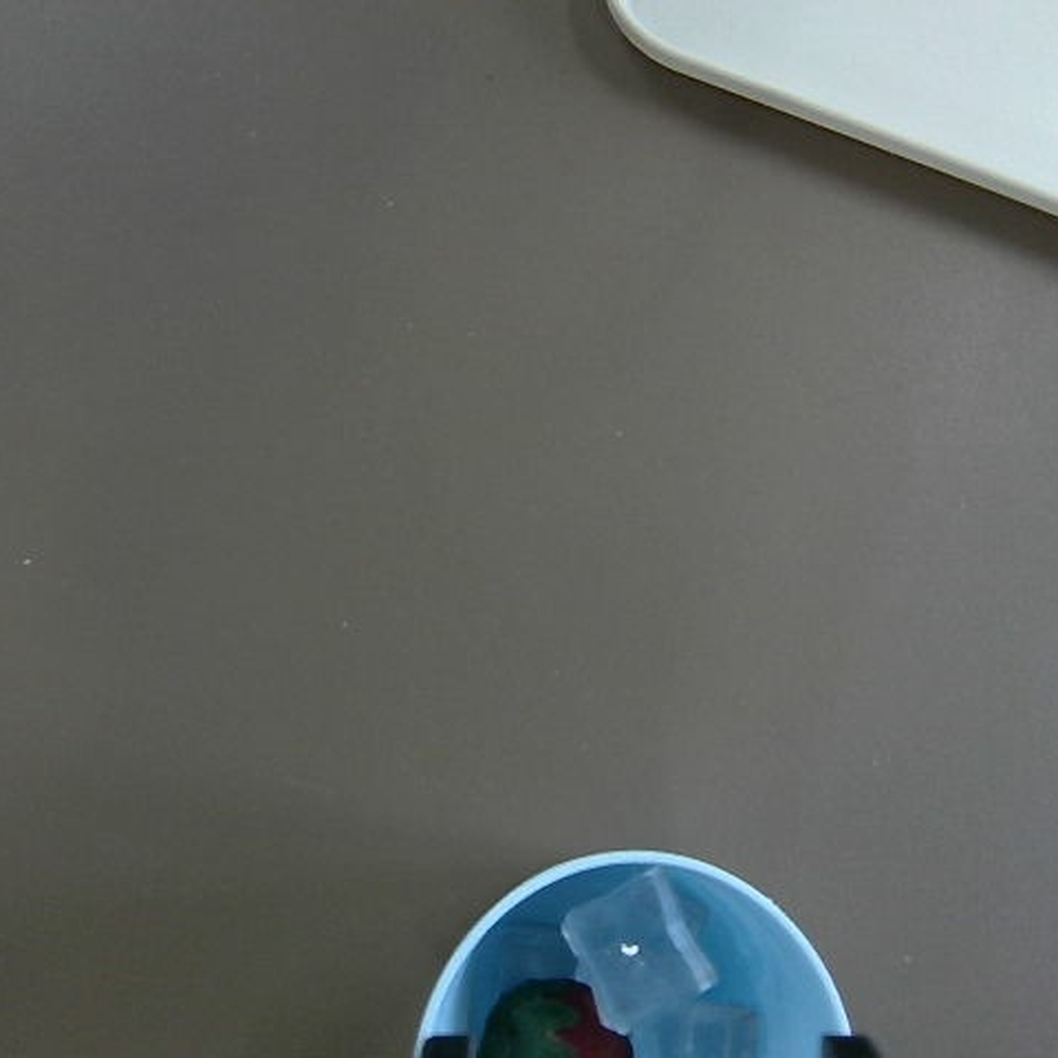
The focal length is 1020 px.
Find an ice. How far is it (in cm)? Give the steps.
Pixel: (646, 964)
Edge pixels: (581, 980), (689, 925)
Span in the image = √((689 − 581)² + (980 − 925)²) = 121 px
Real span ≈ 2.6 cm
Depth = focal length × real span / span in the image = 1020 × 2.6 / 121 = 21.9 cm
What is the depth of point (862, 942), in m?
0.263
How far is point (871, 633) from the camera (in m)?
0.280
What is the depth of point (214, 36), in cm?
30.4
